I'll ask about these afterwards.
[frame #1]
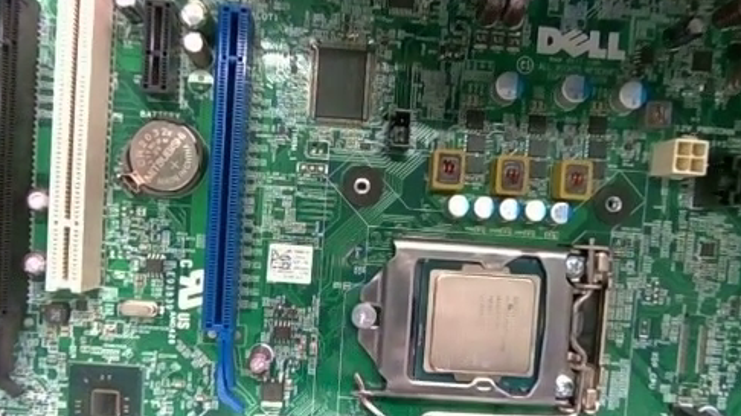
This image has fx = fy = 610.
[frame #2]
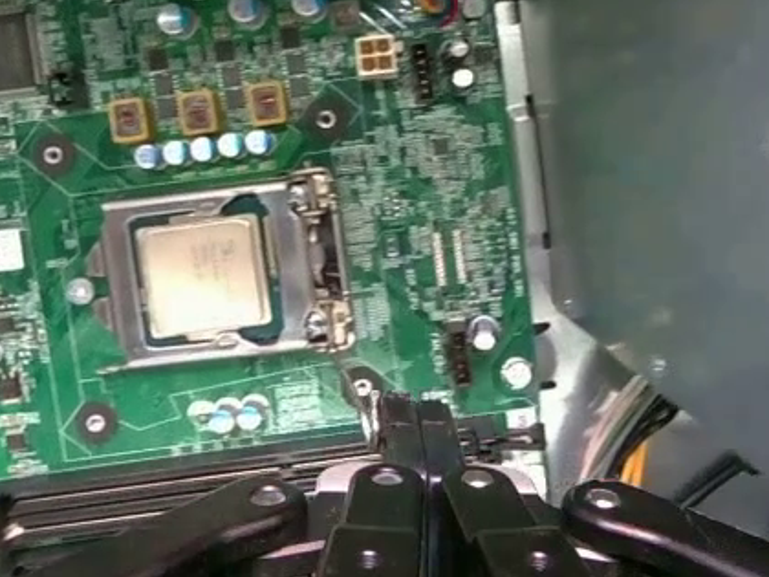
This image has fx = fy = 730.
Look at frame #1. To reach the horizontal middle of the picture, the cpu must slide left.
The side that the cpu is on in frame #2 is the left.
